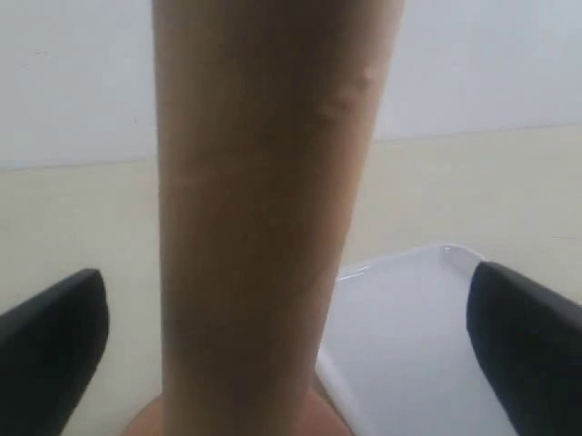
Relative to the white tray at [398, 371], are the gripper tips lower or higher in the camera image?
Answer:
higher
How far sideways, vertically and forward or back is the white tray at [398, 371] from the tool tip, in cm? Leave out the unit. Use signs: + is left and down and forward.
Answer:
(-7.1, 14.3, 14.0)
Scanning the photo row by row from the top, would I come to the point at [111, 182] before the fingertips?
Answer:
yes
